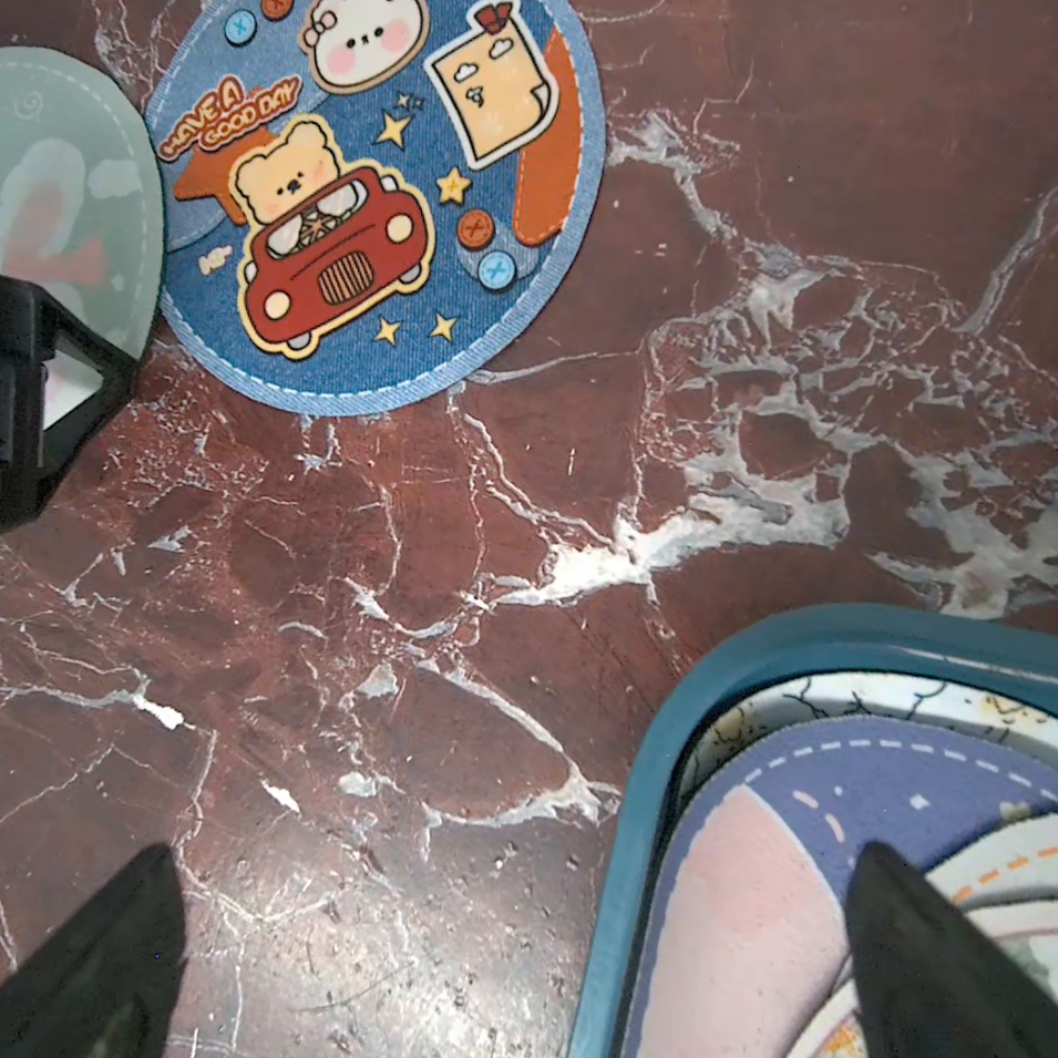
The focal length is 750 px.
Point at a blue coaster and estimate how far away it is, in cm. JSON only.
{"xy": [376, 117], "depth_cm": 27.7}
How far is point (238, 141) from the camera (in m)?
0.29
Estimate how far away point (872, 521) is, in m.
0.23
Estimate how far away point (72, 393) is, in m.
0.26
